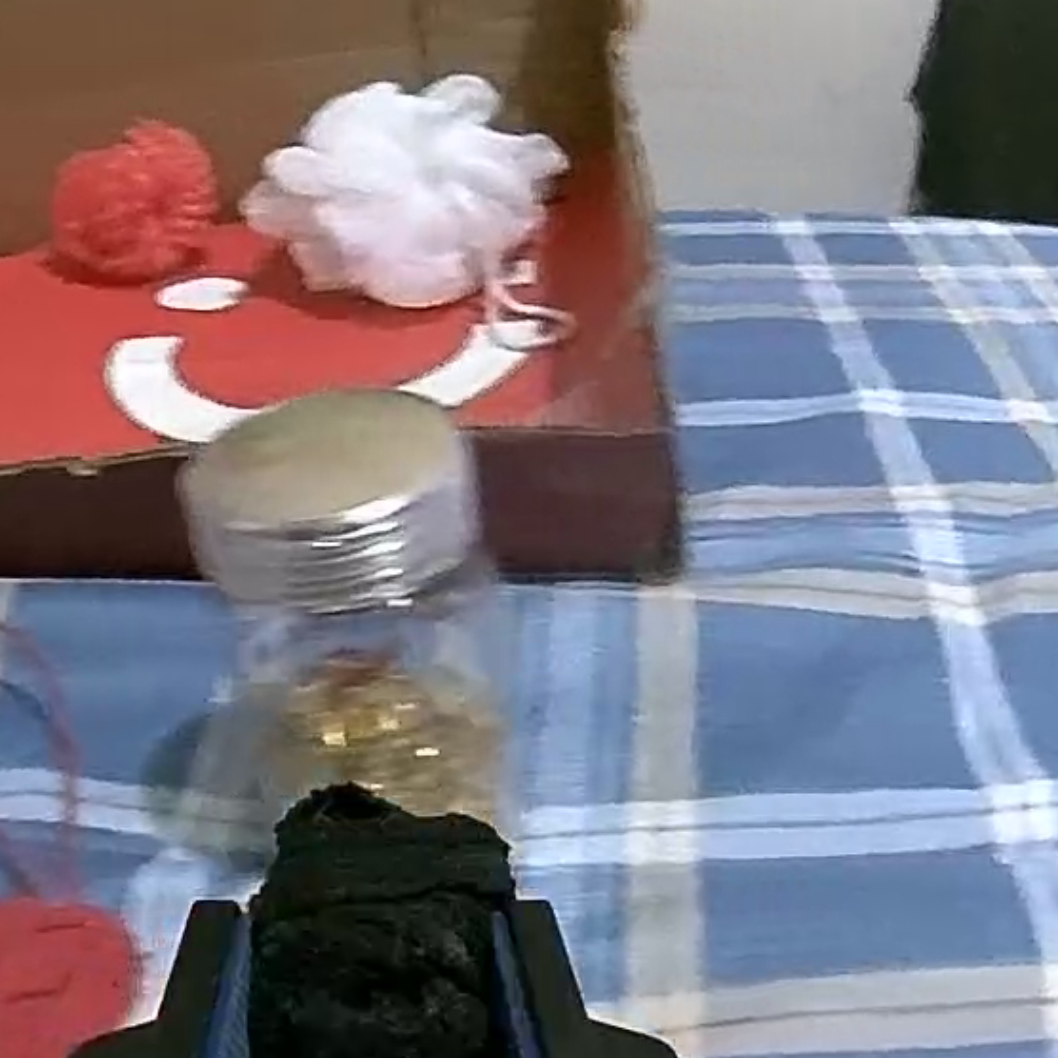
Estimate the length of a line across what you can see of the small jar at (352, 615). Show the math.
Real span ≈ 3.8 cm
Endpoints: (237, 636), (494, 591)
Span in pixels = √((494 - 237)² + (636 - 591)²) = 261 px
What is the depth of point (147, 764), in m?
0.232
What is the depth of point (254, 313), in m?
0.398
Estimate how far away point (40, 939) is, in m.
0.170
